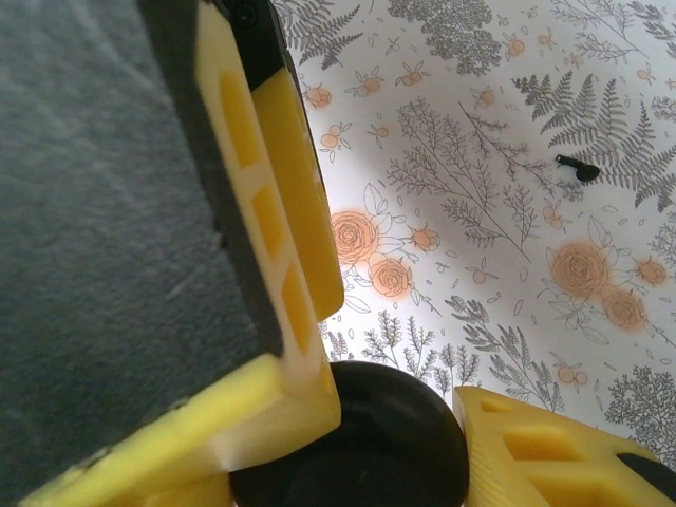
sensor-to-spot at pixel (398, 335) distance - 11 in.
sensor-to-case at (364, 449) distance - 3 in.
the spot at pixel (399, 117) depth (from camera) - 13 in.
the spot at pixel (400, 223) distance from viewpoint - 12 in.
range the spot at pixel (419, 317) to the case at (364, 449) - 9 in.
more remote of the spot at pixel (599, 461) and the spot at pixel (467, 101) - The spot at pixel (467, 101).
